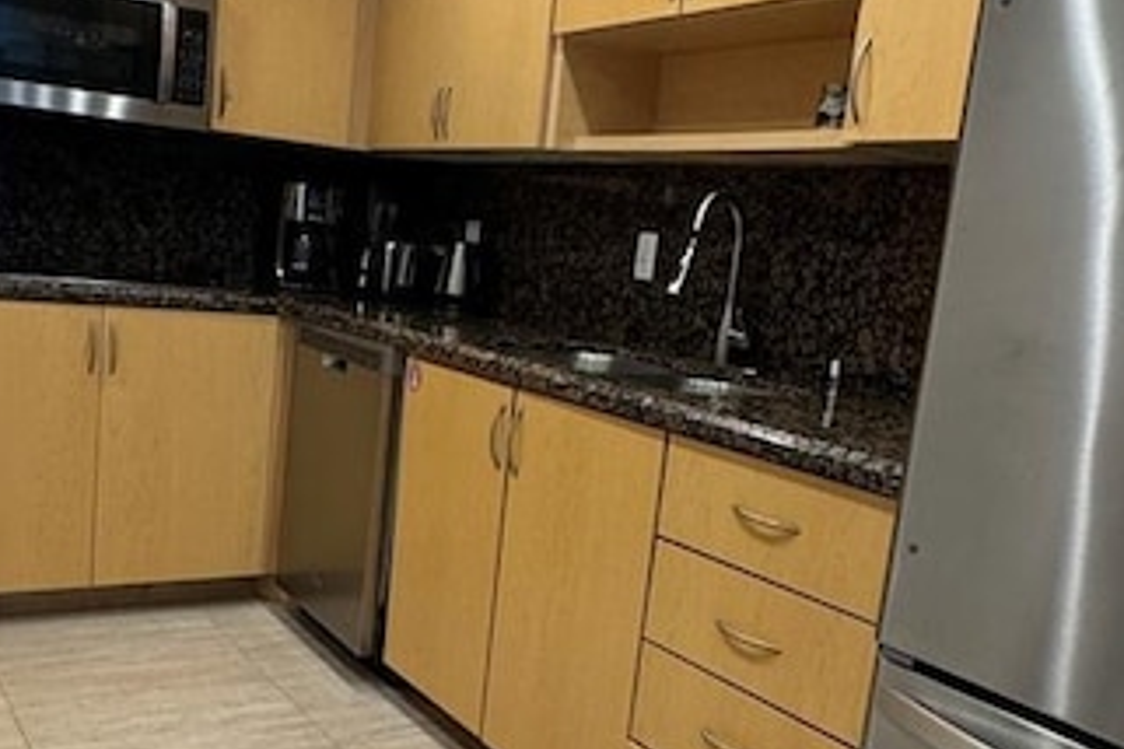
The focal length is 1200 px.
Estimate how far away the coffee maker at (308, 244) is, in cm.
383.2
